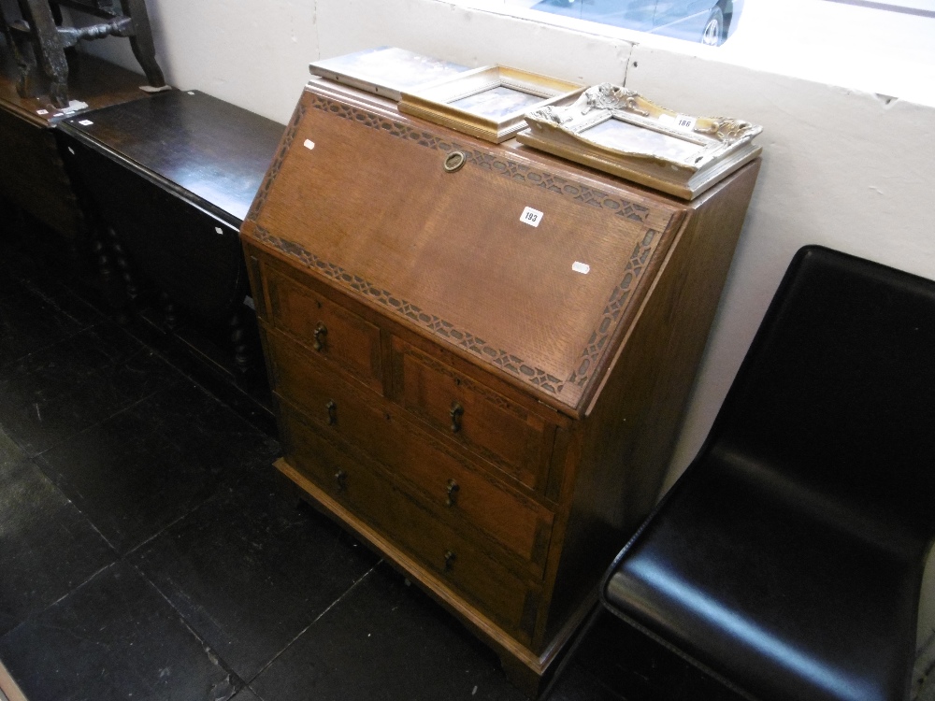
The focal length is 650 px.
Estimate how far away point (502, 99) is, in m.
1.224
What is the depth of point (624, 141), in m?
1.057
